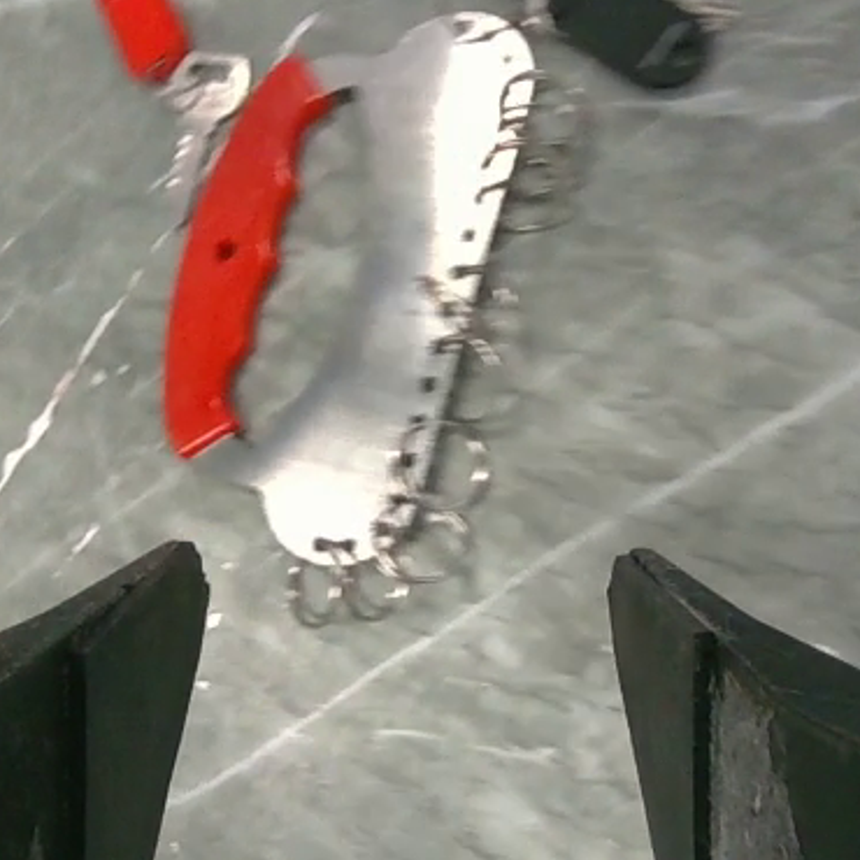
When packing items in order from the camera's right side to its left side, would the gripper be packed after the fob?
yes
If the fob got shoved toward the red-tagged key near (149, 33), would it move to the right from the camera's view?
no
